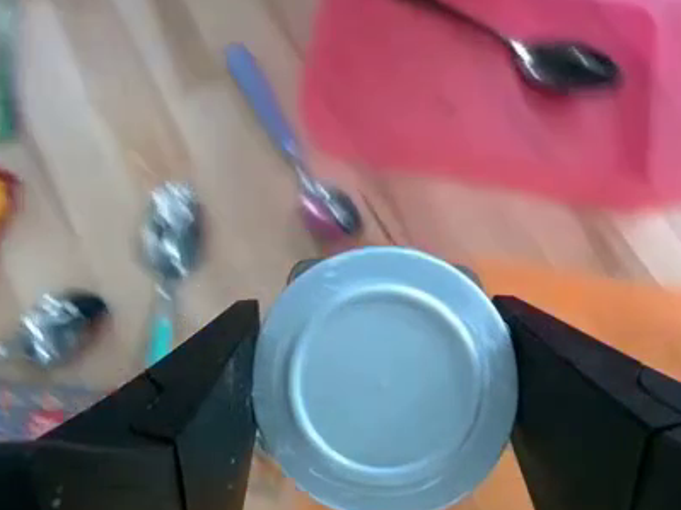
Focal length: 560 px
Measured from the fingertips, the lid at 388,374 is 1.9 cm away.
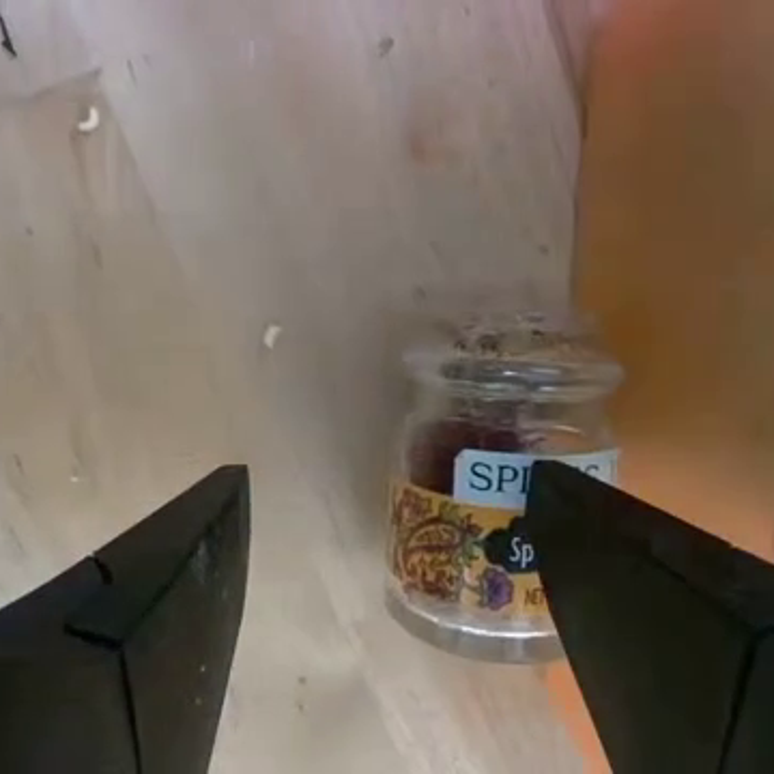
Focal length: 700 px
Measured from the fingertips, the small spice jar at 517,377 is 2.8 cm away.
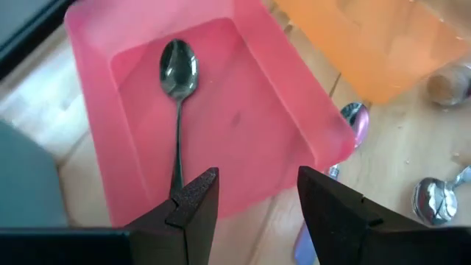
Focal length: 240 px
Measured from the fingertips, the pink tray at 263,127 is 15.1 cm away.
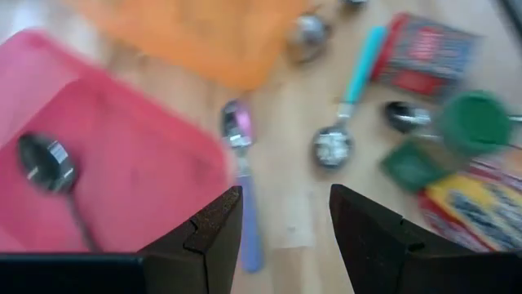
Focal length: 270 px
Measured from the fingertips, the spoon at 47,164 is 26.5 cm away.
